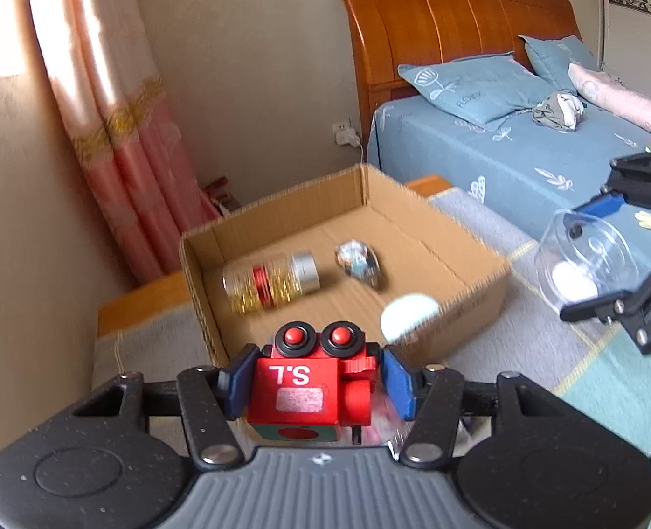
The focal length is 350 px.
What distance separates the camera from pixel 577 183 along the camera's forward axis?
0.679 meters

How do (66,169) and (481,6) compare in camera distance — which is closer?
(66,169)

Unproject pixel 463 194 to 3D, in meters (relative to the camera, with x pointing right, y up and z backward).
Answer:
(0.209, 0.107, -0.493)

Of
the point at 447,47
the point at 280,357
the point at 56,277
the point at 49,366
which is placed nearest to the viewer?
the point at 280,357

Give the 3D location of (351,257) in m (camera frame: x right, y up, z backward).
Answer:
(0.028, 0.008, -0.373)

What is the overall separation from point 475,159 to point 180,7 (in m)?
1.066

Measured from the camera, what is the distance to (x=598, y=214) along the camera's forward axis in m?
0.209

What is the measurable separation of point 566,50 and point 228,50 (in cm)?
169.9

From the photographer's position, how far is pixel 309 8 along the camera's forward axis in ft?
3.421

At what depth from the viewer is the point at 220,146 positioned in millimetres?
1227

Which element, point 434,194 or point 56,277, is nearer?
point 56,277

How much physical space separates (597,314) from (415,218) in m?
0.241

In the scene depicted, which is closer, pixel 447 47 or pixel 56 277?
pixel 56 277

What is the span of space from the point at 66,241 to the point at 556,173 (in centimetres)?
103.1

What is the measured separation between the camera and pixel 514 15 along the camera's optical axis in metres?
1.219

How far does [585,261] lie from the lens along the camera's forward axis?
0.200 metres

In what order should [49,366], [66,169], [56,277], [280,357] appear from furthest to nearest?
[66,169] > [56,277] > [49,366] > [280,357]

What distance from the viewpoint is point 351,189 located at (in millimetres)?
453

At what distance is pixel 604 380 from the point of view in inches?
9.47

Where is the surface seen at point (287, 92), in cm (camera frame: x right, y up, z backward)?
(-14.3, 66.1, -121.9)

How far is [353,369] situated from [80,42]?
0.599 m

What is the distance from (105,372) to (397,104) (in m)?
1.214

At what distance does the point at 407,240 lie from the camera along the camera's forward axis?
1.322 feet
